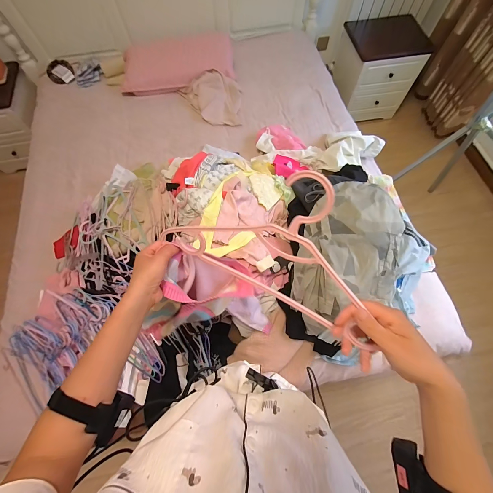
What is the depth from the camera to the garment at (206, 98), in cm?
140.2
